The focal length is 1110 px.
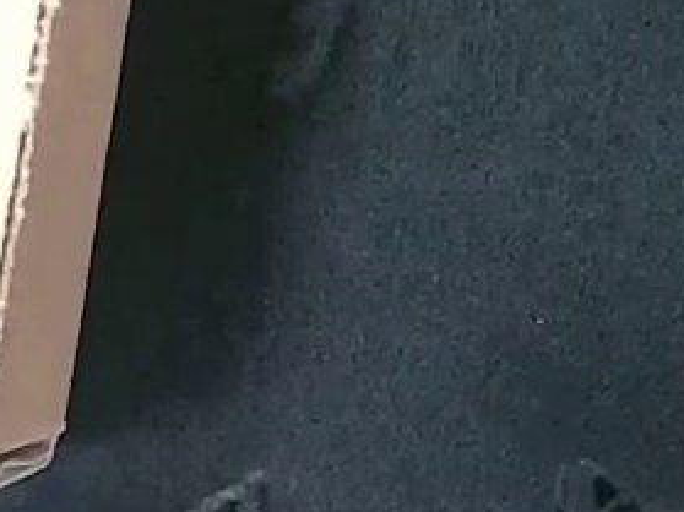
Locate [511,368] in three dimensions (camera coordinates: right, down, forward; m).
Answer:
(0.028, 0.018, 0.180)

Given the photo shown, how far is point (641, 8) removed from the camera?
0.185 metres

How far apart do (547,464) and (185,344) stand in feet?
0.205

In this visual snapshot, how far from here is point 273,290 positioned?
0.598ft

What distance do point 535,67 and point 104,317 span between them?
81 millimetres

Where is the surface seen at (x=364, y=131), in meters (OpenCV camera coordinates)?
(0.004, -0.020, 0.184)

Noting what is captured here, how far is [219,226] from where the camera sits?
0.602ft

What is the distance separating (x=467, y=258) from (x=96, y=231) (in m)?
0.060

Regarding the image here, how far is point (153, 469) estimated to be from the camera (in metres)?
0.180

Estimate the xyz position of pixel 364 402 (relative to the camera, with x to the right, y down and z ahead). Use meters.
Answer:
(0.004, 0.024, 0.180)

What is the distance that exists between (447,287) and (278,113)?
0.040 m

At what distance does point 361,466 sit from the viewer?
0.179m

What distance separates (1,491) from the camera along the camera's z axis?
0.591 ft

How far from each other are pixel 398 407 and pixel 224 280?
35 millimetres

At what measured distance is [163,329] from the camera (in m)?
0.182

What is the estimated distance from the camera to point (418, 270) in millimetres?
182

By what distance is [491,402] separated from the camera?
180mm

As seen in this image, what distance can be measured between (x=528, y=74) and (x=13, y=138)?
0.274 feet
